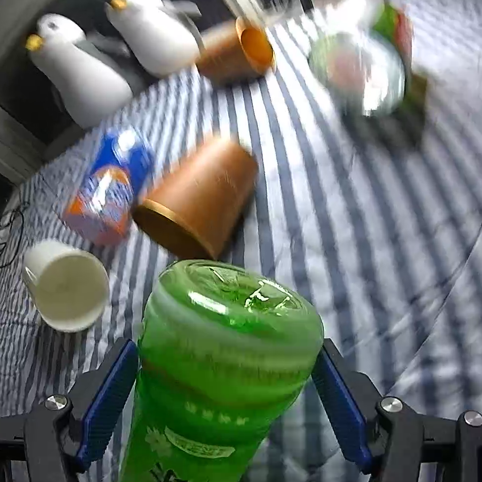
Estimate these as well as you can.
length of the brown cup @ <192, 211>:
9.7 cm
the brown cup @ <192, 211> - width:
5.7 cm
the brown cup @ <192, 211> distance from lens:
18.3 cm
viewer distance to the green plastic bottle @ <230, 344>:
8.4 cm
